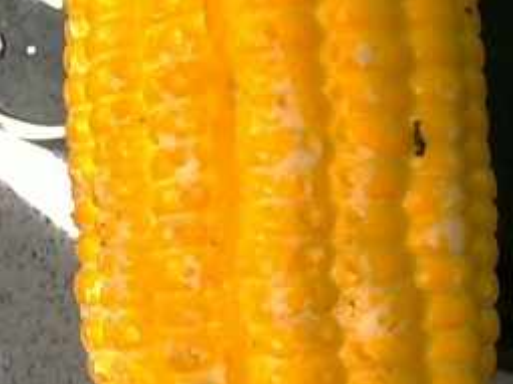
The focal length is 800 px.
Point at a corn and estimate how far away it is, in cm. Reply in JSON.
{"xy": [278, 208], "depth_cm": 7.3}
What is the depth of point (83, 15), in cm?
8.3
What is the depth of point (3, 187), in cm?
31.1
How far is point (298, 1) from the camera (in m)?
0.073
